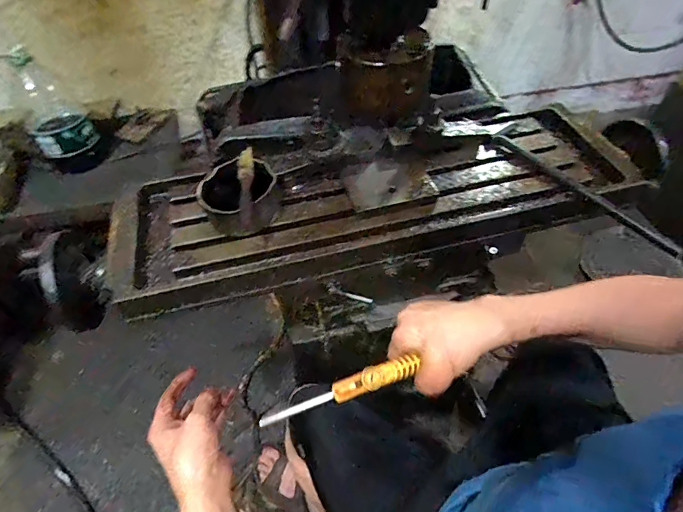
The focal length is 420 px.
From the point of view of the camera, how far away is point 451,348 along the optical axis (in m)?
0.391

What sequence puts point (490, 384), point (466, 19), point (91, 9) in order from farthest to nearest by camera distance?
point (466, 19) > point (91, 9) > point (490, 384)

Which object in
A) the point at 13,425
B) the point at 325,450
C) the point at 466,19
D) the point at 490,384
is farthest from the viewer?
the point at 466,19

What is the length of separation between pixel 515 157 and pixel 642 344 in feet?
1.307

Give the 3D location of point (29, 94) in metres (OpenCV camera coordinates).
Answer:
(-0.893, -0.463, 1.201)

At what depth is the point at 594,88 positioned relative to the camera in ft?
7.248

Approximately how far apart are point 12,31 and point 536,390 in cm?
192.9

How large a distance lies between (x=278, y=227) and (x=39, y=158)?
113.0 cm

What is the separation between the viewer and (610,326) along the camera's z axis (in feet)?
1.296

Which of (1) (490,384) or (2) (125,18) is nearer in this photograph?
(1) (490,384)

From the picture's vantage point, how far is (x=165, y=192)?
2.260ft

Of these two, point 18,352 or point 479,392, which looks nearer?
point 479,392

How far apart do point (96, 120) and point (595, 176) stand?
4.515ft

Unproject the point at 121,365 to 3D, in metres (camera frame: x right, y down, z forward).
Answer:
(-0.727, 0.362, 1.389)

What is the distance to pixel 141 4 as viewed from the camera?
4.630ft

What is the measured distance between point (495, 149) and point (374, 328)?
372 millimetres

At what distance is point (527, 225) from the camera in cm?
66.2

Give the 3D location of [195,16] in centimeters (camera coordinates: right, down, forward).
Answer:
(-50.1, -82.1, 144.3)

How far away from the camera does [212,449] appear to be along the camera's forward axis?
389mm

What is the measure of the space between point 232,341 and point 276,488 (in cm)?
56.9

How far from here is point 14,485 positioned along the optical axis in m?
1.198

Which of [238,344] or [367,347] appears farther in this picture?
[238,344]

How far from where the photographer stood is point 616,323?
392mm
